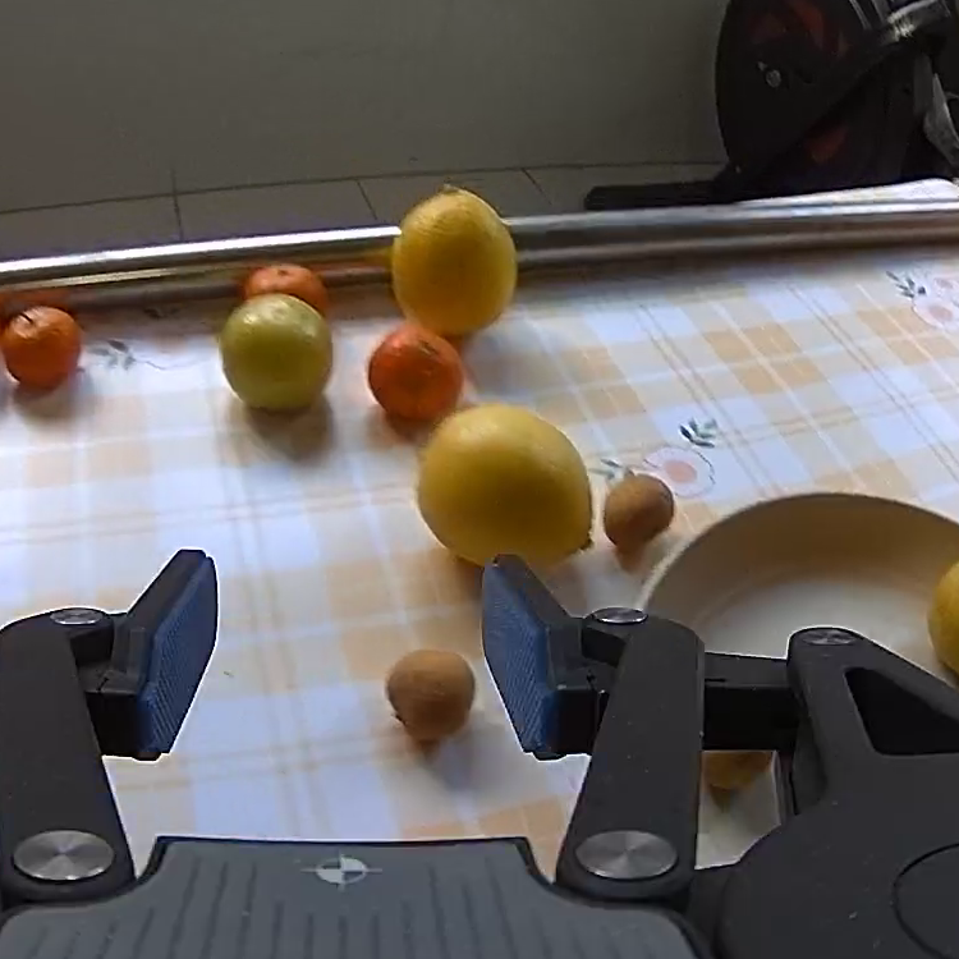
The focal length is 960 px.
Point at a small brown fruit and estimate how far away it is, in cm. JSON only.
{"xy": [428, 687], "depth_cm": 26.9}
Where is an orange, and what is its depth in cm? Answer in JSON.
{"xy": [414, 368], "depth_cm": 38.2}
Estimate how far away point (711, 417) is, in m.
0.403
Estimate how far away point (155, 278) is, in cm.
44.3
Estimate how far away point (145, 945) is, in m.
0.051
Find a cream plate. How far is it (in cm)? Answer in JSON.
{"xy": [812, 559], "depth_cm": 32.3}
